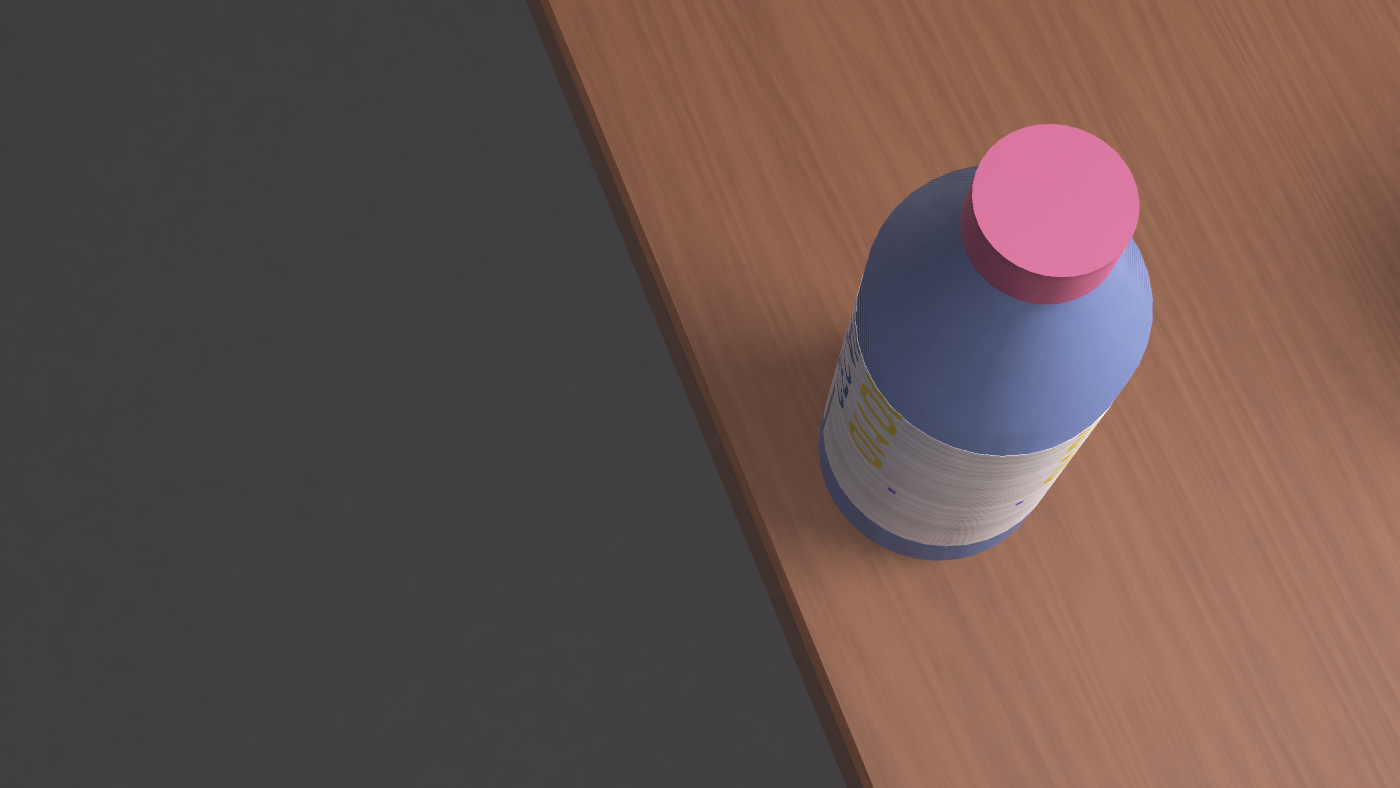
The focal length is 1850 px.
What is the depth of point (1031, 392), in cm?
35.6
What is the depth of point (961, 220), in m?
0.341
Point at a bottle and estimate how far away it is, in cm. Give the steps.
Location: (986, 343)
Edges: (869, 254), (1097, 421)
Size in the image = sqrt((1097 - 869)**2 + (421 - 254)**2) = 283 px
Physical size ~ 5.6 cm
Distance = focal length * physical size / size in the image = 1850 * 5.6 / 283 = 36.6 cm
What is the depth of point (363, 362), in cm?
130.0
